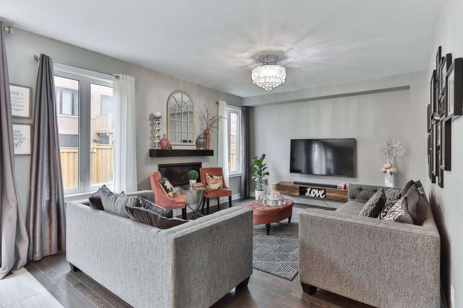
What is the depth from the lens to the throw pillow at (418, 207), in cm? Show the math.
Edge pixels: (411, 186), (424, 221)
Actual span parallel to the image plane ≈ 30.0 cm
Apparent span = √((424 − 411)² + (221 − 186)²) = 37 px
Focal length ≈ 250 px
Depth = focal length × actual span ÷ apparent span = 250 × 30.0 ÷ 37 = 202.7 cm
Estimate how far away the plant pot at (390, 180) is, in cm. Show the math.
Edge pixels: (389, 172), (389, 187)
Actual span parallel to the image plane ≈ 26.8 cm
Apparent span = 187 − 172 = 15 px
Depth = focal length × actual span ÷ apparent span = 250 × 26.8 ÷ 15 = 446.7 cm
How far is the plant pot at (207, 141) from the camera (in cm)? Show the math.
Edge pixels: (207, 131), (207, 149)
Actual span parallel to the image plane ≈ 39.4 cm
Apparent span = 149 − 131 = 18 px
Depth = focal length × actual span ÷ apparent span = 250 × 39.4 ÷ 18 = 547.2 cm
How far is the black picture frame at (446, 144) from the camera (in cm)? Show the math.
Edge pixels: (446, 120), (446, 171)
Actual span parallel to the image plane ≈ 35.7 cm
Apparent span = 171 − 120 = 51 px
Depth = focal length × actual span ÷ apparent span = 250 × 35.7 ÷ 51 = 175.0 cm
